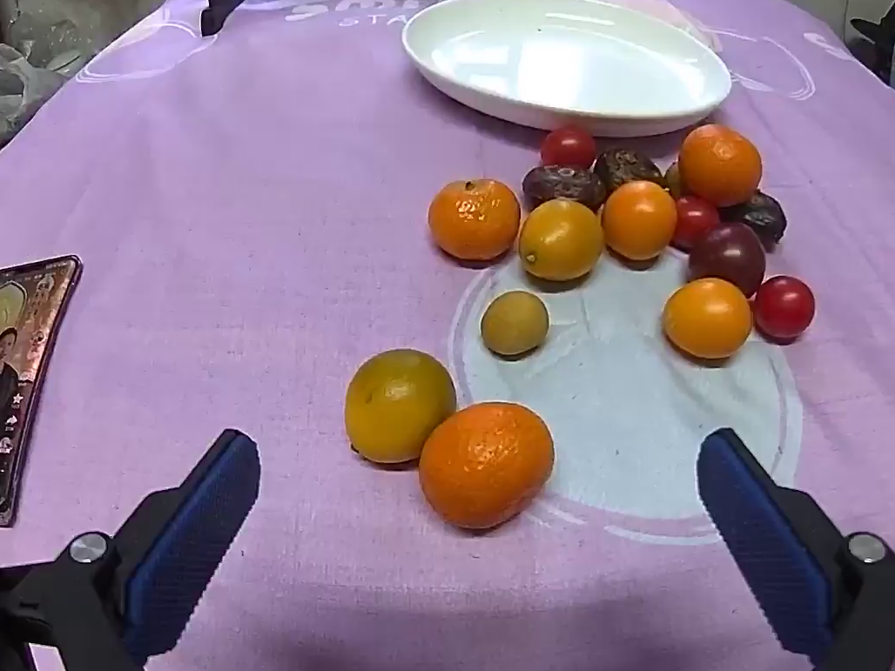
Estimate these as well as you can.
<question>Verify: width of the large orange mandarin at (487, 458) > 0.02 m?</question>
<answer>yes</answer>
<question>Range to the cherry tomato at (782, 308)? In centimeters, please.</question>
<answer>21.9 cm</answer>
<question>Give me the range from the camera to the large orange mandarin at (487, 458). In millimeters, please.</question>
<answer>151 mm</answer>
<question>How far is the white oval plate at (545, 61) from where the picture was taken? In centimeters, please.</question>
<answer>41.1 cm</answer>
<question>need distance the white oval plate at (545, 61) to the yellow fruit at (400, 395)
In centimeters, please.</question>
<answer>33.6 cm</answer>
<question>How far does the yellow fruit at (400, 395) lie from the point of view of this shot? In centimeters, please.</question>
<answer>17.0 cm</answer>
